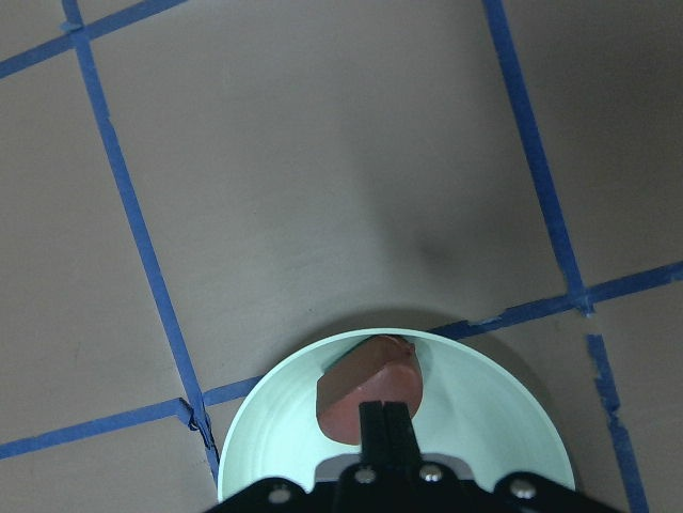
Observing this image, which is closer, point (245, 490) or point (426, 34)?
point (245, 490)

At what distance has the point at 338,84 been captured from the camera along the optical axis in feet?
0.933

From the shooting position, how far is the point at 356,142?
0.938ft

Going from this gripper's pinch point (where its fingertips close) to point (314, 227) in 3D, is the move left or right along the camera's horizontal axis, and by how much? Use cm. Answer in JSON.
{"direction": "left", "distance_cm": 3.0}

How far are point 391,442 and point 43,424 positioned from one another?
0.295m

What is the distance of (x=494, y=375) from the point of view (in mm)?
263

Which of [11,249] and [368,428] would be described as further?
[11,249]

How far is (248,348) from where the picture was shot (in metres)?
0.304

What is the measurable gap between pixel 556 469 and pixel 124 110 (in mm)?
322

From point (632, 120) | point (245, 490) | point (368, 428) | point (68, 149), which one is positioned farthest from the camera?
point (68, 149)

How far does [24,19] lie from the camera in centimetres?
30.6

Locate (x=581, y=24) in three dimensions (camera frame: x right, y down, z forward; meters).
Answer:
(0.127, -0.126, 0.265)

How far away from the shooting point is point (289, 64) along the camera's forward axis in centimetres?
28.7

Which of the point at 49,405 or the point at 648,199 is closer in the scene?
the point at 648,199

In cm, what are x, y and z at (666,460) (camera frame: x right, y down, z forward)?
(18.1, 11.3, 27.6)

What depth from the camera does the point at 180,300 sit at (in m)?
0.308

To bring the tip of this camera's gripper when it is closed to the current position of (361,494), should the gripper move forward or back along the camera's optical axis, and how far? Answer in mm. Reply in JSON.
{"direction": "back", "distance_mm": 54}

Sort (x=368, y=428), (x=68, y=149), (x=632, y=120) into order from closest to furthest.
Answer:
1. (x=368, y=428)
2. (x=632, y=120)
3. (x=68, y=149)

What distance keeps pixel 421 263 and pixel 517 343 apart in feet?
0.233

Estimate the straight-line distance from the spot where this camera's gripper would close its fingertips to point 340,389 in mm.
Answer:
96

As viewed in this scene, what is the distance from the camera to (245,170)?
0.296 m

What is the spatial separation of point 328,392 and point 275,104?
16.7cm

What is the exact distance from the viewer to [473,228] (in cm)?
28.1

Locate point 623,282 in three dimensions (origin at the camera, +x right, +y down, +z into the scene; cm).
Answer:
(15.4, 1.3, 27.2)

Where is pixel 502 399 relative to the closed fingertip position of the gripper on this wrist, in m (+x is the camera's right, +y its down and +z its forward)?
(0.074, 0.020, 0.111)

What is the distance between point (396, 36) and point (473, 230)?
117mm

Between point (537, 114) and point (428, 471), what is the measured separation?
221 millimetres
